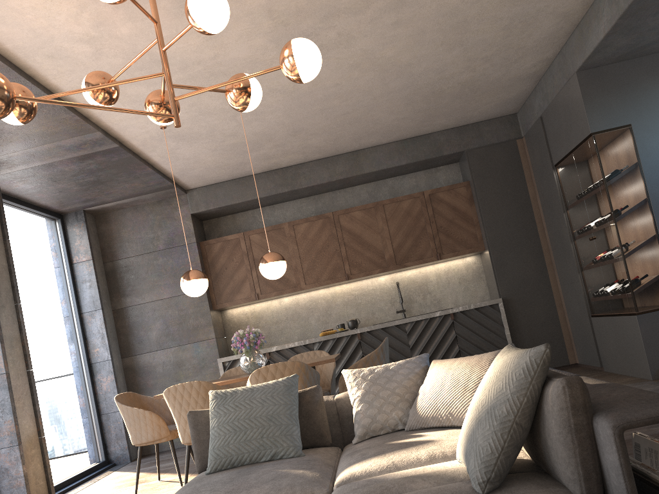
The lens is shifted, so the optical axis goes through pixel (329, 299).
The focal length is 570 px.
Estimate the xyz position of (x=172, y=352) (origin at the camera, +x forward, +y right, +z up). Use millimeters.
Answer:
(6889, -1900, -652)

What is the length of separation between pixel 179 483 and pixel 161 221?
3431mm

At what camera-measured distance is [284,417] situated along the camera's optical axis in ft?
9.79

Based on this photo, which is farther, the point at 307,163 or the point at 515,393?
the point at 307,163

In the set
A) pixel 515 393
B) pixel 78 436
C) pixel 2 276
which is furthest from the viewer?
pixel 78 436

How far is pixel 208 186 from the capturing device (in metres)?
6.96

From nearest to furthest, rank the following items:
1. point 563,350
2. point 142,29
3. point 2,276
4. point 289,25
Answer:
point 142,29 < point 289,25 < point 2,276 < point 563,350

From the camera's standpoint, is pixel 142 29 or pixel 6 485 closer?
pixel 142 29

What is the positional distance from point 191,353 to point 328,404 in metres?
3.97

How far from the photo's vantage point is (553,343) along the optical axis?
21.5ft

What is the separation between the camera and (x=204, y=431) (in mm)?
3179

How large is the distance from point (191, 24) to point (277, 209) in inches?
194

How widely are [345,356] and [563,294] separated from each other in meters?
2.58

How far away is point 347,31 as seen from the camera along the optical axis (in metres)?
4.09

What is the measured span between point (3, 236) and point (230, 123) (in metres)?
2.28

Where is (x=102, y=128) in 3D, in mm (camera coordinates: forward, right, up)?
(4809, -1920, 1440)

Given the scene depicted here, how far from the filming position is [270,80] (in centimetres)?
458

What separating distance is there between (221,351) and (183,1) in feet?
14.3

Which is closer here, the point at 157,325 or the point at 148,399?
the point at 148,399

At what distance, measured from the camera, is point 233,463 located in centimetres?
292

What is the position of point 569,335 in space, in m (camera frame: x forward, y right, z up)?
(6.54, 2.76, -0.42)

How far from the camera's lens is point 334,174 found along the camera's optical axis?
6849 millimetres

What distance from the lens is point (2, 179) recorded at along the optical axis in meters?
5.29
